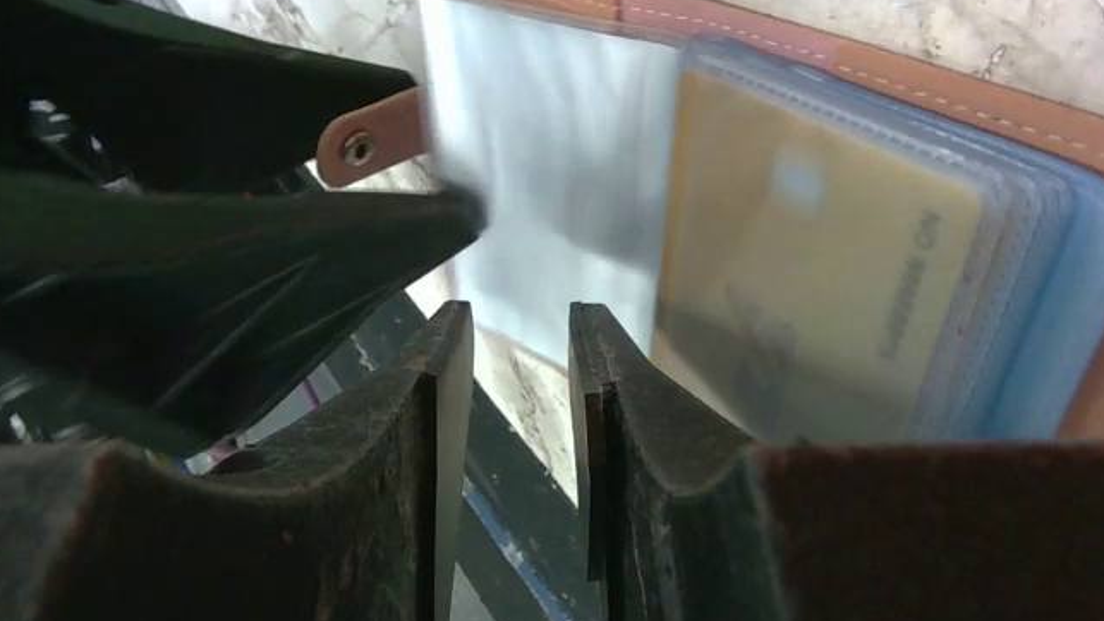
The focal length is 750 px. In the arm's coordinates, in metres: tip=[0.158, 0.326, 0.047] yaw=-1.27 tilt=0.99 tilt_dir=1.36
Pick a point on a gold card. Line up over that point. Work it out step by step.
Gold card: at (821, 237)
Spot straight below the gripper: (610, 279)
Error right in the picture ≈ 0.050 m
Error up in the picture ≈ 0.030 m
Picture right, in the arm's axes = (cos(yaw), sin(yaw)) = (cos(-1.27), sin(-1.27)) = (0.296, -0.955)
Picture up, in the arm's axes = (-sin(yaw), cos(yaw)) = (0.955, 0.296)
Move = error right × picture right + error up × picture up = 0.050 × (0.296, -0.955) + 0.030 × (0.955, 0.296) = (0.043, -0.039) m
Goal = tip + move = (0.158, 0.326) + (0.043, -0.039) = (0.201, 0.287) m
Length of the move = √(0.043² + (-0.039)²) = 0.058 m
Lined up to begin with (within 0.02 m)? 0.058 ≥ 0.02, so no
